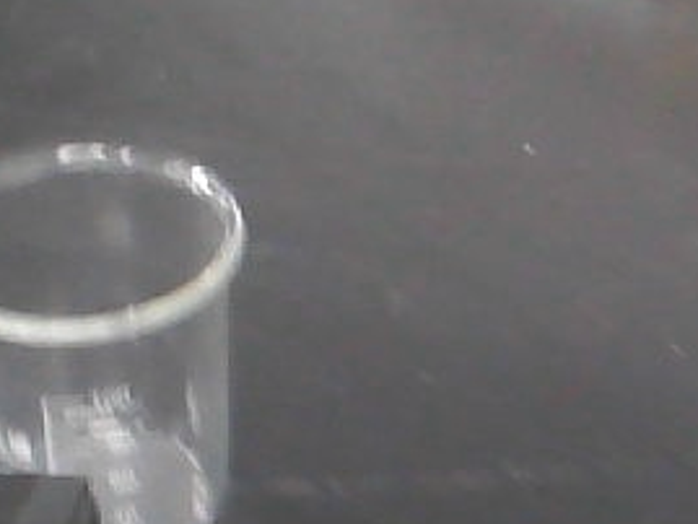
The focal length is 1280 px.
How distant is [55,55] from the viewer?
1.420 feet

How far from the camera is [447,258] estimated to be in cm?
35.2

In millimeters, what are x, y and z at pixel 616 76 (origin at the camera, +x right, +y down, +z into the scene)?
(93, -65, 441)

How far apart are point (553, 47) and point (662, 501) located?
8.37 inches

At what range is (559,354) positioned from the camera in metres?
0.323

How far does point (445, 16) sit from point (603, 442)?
0.217m

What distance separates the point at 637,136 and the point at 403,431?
0.513ft

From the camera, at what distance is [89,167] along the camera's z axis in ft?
0.837

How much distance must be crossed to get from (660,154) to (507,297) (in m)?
0.094

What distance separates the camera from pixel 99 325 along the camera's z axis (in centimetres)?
21.9

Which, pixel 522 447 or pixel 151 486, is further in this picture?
pixel 522 447

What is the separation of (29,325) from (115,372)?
17 millimetres

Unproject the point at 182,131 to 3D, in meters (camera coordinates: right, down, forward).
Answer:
(-0.051, -0.041, 0.397)

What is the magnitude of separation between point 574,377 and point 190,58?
18.9 cm

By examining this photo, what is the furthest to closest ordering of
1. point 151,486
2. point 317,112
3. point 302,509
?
point 317,112
point 302,509
point 151,486

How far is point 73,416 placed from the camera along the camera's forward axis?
23.0cm

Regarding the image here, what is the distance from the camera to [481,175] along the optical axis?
1.265 feet

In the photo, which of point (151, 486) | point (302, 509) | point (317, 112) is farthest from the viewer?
point (317, 112)

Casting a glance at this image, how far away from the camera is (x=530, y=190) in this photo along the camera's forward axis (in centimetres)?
38.0

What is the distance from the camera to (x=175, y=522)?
0.258 meters

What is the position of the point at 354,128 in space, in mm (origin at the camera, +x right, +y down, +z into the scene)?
(2, -42, 404)

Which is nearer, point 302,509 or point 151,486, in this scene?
point 151,486
